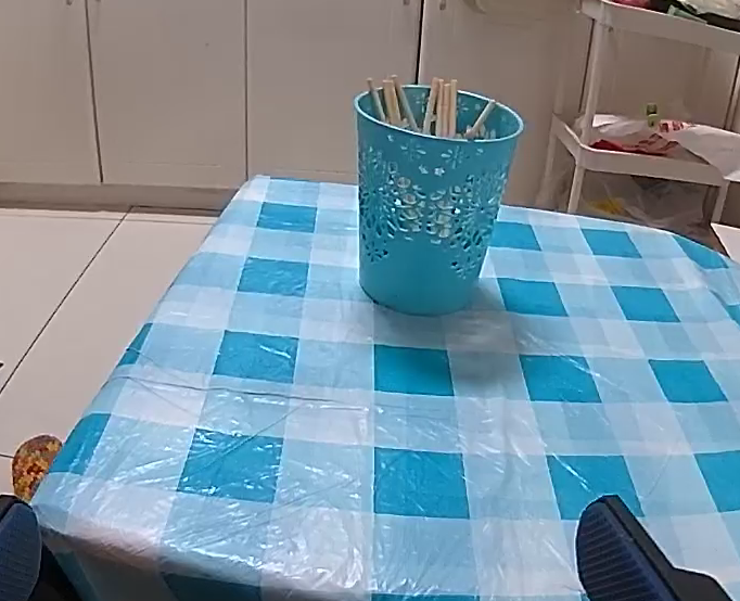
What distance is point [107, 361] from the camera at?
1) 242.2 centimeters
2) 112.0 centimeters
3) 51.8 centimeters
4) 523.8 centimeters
2
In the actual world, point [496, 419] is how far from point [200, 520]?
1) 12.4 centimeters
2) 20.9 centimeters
2
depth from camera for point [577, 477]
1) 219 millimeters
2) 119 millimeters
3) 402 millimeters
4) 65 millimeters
3
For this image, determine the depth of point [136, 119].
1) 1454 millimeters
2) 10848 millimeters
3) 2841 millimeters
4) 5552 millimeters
1
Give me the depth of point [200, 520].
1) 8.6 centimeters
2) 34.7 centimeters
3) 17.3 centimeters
2
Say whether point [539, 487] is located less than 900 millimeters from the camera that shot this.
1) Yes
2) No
1
